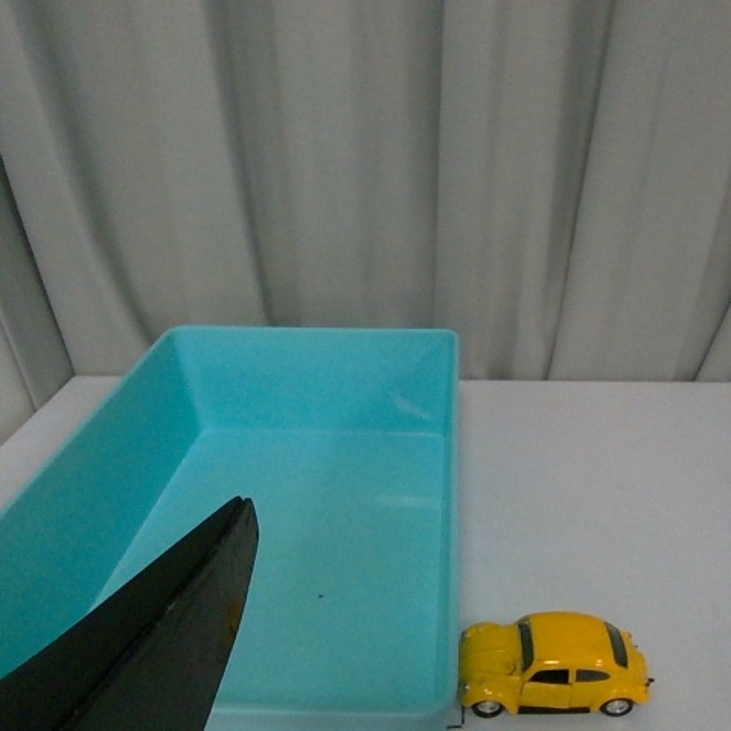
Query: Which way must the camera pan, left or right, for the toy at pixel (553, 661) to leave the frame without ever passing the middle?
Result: left
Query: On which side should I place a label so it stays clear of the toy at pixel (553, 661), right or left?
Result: left
